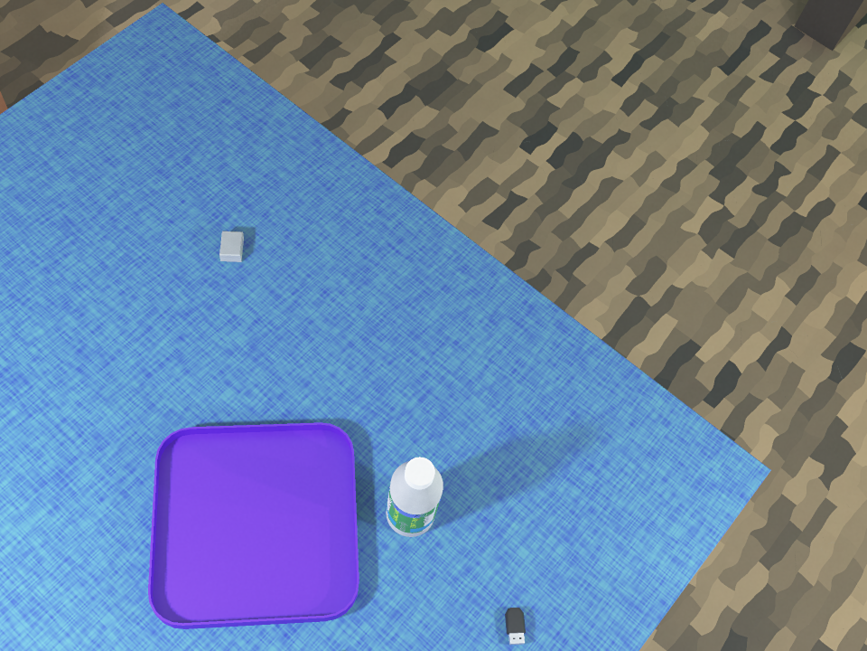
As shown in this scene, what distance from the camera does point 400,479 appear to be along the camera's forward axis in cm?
105.6

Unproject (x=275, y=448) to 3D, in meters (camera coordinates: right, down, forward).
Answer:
(-0.182, 0.142, 1.177)

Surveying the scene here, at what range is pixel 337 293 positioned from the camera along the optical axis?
50.48 inches

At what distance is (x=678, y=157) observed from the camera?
98.94 inches

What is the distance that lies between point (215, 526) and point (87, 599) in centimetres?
15.0

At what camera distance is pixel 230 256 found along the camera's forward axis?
127.7 cm

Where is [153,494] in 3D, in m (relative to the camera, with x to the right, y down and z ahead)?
(-0.307, 0.185, 1.123)

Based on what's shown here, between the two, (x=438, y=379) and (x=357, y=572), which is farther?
(x=438, y=379)

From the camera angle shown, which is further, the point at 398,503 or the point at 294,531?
the point at 294,531

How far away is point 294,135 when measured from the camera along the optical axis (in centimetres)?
139.0

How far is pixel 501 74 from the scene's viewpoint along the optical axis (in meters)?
2.586

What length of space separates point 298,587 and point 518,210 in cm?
144.7

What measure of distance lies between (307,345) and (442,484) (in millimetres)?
276

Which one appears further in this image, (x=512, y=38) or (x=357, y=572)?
(x=512, y=38)

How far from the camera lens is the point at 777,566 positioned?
2.053 metres

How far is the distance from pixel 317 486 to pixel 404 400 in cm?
14.8

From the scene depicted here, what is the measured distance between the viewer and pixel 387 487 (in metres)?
1.171
